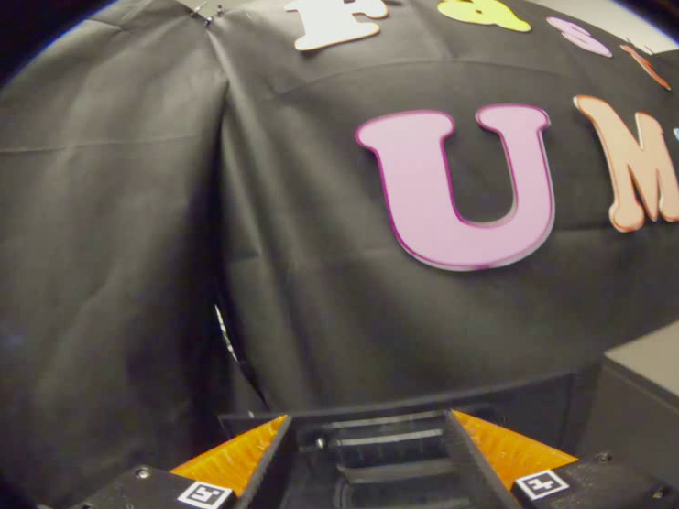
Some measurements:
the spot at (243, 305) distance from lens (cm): 47.5
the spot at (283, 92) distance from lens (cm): 46.7
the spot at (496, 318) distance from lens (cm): 39.7
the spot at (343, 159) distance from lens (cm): 44.5
